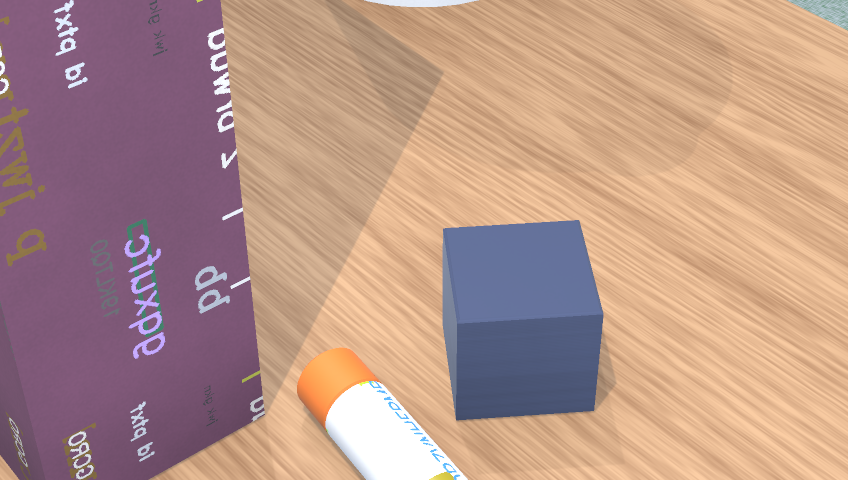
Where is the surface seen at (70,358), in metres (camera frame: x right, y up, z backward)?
(-0.073, -0.024, -0.315)

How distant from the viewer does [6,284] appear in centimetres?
29.4

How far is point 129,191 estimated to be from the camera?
302 mm

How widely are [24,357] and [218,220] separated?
0.160ft

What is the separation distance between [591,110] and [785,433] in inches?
5.35

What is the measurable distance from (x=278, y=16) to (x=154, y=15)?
222 mm

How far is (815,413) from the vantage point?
36.7 cm

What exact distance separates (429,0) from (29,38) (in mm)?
251

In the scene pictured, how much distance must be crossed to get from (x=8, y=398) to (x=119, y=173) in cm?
6.2

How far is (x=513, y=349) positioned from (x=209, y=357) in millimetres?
69

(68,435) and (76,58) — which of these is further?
(68,435)

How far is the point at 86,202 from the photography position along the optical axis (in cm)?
29.6

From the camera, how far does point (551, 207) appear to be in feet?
1.400

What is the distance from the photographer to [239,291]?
0.338 meters

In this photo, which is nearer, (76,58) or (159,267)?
(76,58)

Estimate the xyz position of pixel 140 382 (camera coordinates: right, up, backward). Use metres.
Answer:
(-0.062, -0.031, -0.332)

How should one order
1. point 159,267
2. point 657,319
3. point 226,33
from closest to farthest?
point 159,267 → point 657,319 → point 226,33

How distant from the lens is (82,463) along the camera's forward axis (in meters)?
0.334

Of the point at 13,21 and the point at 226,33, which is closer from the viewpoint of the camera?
the point at 13,21

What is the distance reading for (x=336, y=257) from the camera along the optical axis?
0.411 meters

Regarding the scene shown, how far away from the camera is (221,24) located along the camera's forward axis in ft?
0.966

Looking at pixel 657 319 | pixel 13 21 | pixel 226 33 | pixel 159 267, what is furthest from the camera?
pixel 226 33

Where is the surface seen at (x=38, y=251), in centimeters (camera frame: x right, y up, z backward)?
(-7.5, -0.2, -29.5)
